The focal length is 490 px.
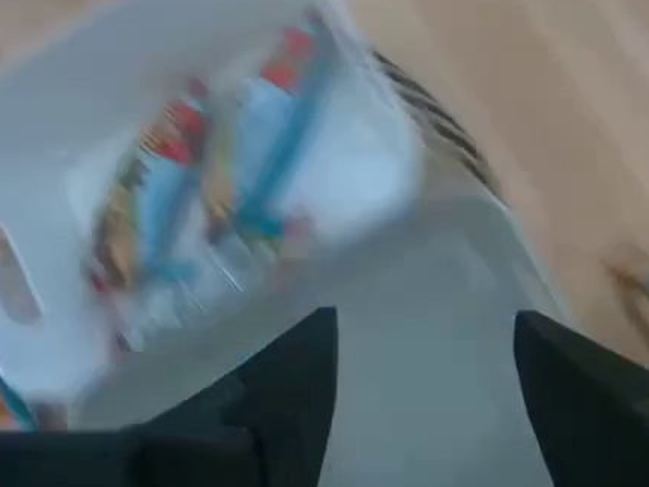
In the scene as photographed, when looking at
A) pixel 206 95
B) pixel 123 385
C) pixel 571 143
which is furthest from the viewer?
pixel 206 95

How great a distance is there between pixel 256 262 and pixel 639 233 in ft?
0.644

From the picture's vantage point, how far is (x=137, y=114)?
0.295 m

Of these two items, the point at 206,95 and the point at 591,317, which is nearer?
the point at 591,317

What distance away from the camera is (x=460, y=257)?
0.812 ft

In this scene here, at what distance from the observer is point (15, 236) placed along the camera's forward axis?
25.5cm

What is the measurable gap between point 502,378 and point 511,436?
0.095 ft

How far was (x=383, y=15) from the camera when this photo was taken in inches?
10.84

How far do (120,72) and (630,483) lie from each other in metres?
0.275

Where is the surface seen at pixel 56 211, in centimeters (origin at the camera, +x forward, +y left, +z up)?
(28.7, 14.9, 1.8)

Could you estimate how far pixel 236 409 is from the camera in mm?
62

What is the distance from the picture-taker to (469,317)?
0.245 metres

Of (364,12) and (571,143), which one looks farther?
(364,12)

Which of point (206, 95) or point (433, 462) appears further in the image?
point (206, 95)

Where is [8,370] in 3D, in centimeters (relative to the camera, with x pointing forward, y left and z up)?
(21.2, 12.9, -5.2)

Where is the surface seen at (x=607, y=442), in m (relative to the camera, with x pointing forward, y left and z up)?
(0.063, -0.040, -0.028)

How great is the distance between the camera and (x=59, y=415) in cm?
30.6

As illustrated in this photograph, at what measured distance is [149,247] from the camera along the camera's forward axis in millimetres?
265

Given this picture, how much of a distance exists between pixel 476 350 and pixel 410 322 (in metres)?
0.037

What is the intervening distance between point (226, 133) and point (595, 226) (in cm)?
19.6

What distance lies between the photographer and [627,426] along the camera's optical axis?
5.8 centimetres

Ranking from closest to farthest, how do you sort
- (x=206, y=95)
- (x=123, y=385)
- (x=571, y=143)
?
(x=123, y=385) → (x=571, y=143) → (x=206, y=95)

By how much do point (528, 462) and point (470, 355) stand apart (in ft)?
0.192
